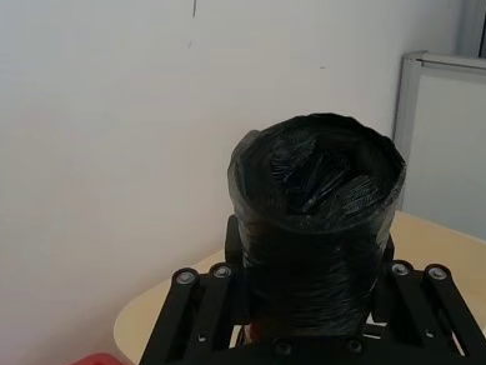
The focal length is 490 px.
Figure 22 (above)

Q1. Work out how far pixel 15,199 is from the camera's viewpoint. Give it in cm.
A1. 35.7

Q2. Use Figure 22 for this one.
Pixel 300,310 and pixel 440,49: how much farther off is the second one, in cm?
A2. 77.2

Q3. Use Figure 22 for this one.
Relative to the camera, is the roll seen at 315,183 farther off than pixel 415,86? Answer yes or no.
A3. No.

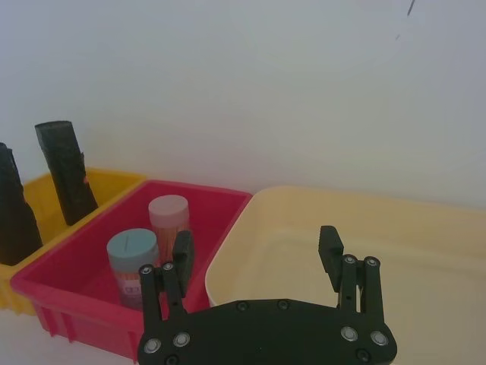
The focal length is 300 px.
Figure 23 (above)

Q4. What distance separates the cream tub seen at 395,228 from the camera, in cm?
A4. 41.4

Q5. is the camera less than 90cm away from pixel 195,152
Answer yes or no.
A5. Yes.

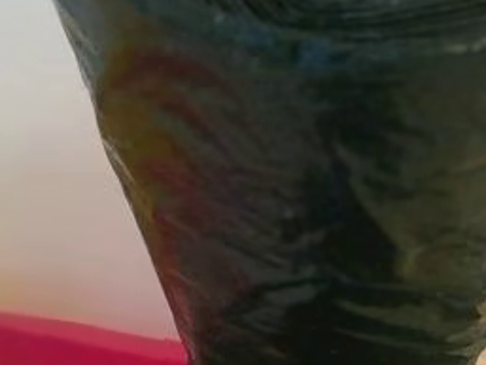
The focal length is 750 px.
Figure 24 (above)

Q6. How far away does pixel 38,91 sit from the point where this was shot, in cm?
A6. 39.5

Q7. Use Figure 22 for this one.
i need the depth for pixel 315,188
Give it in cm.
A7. 14.2

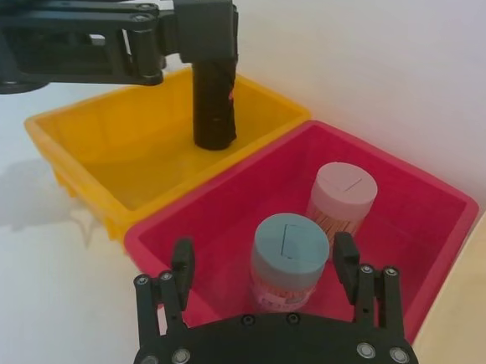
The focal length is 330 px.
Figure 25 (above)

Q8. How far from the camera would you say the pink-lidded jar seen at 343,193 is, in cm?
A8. 25.4

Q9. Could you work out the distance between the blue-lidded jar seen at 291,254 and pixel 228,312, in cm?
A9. 9.4

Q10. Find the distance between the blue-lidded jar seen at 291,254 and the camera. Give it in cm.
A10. 20.5

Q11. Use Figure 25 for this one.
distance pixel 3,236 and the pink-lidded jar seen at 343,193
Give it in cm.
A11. 30.4

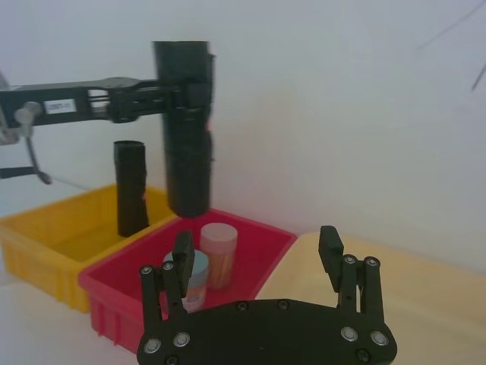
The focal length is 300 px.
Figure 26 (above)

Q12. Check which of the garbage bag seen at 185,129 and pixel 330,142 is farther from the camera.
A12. pixel 330,142

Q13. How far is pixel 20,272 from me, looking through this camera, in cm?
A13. 38.5

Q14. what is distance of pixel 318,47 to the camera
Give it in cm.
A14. 40.7

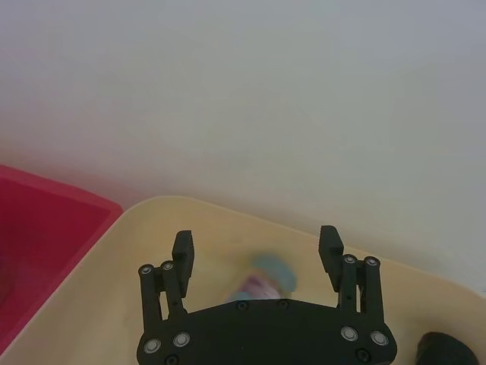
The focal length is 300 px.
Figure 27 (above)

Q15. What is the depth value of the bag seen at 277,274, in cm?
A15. 30.2

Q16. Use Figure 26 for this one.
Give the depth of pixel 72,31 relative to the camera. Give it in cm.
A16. 58.5

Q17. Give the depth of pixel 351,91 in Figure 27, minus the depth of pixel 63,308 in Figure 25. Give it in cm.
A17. -4.2

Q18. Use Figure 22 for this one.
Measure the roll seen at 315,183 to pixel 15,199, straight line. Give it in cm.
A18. 28.0

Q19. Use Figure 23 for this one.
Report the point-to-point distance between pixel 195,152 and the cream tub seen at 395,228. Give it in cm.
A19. 32.3

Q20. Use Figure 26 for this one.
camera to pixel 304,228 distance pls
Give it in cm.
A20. 49.9

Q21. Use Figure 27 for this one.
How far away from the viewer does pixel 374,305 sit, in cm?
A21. 12.8

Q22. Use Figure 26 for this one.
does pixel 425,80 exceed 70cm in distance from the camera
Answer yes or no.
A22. No.

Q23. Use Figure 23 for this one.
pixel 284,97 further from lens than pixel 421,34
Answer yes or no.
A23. Yes.

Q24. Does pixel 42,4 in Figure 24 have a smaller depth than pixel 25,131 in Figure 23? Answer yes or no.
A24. Yes.

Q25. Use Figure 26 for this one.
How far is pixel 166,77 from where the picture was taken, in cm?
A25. 23.8

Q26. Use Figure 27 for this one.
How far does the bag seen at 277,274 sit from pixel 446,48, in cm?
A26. 23.2

